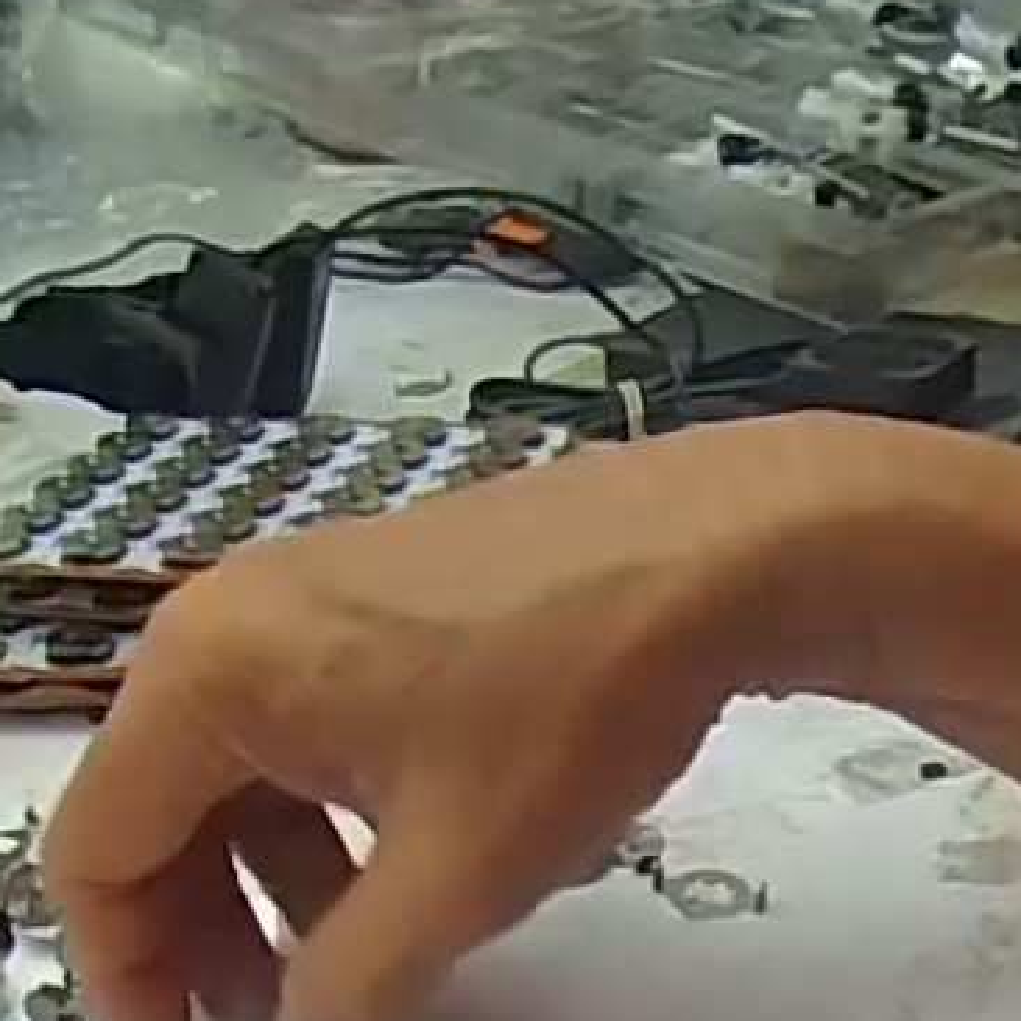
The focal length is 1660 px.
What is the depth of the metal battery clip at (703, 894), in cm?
33.7
